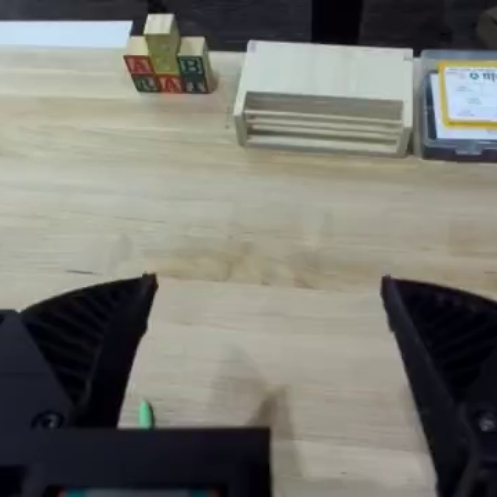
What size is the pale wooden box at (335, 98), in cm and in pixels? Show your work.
Real size ≈ 18.4 cm
Edges: (237, 93), (412, 103)
Size in pixels = √((412 − 237)² + (103 − 93)²) = 175 px
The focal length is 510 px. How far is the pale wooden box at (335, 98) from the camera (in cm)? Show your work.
Distance from the camera = focal length × real size / size in pixels = 510 × 18.4 / 175 = 53.6 cm
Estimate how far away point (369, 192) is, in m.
0.537
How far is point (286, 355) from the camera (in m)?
0.461
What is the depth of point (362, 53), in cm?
56.0
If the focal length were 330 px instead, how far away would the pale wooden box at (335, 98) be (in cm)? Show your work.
Distance from the camera = focal length × real size / size in pixels = 330 × 18.4 / 175 = 34.7 cm
